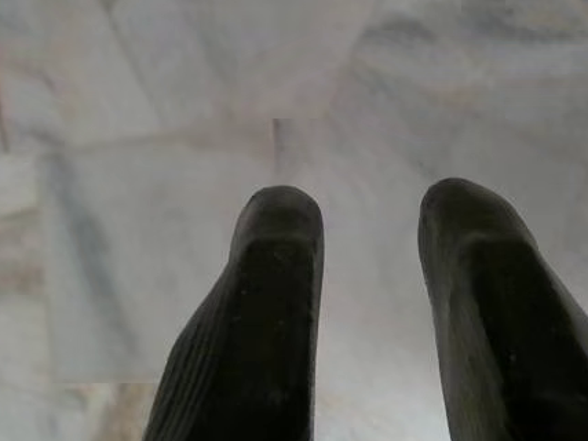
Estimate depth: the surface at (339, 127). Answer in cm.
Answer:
The depth is 65.7 cm.
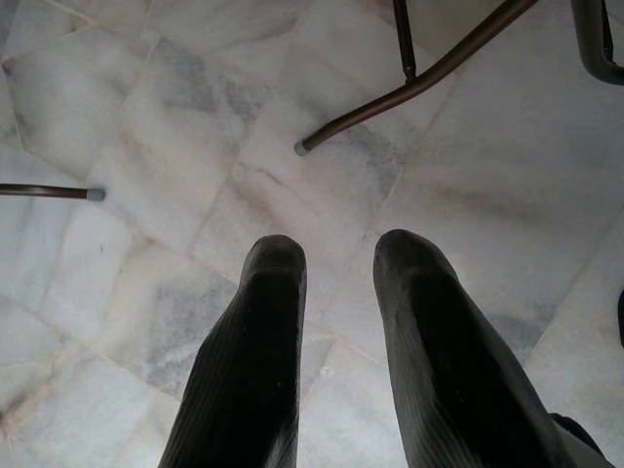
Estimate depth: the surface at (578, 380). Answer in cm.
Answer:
The depth is 59.0 cm.
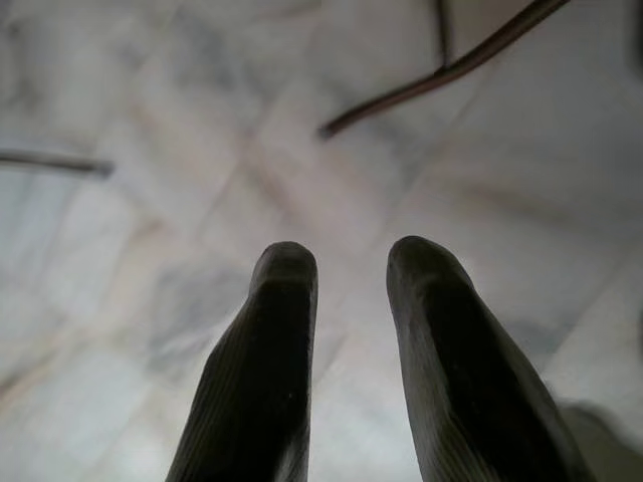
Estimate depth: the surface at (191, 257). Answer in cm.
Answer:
The depth is 70.0 cm.
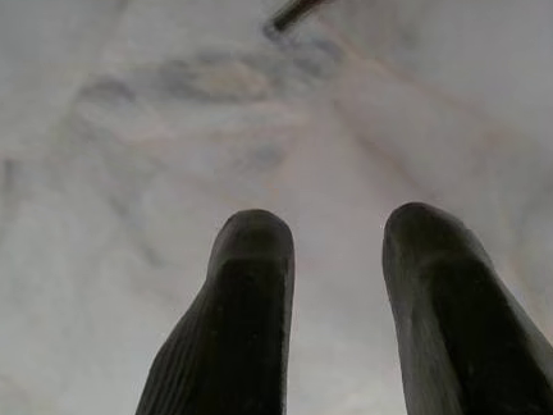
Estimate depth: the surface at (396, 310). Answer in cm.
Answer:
The depth is 9.3 cm.
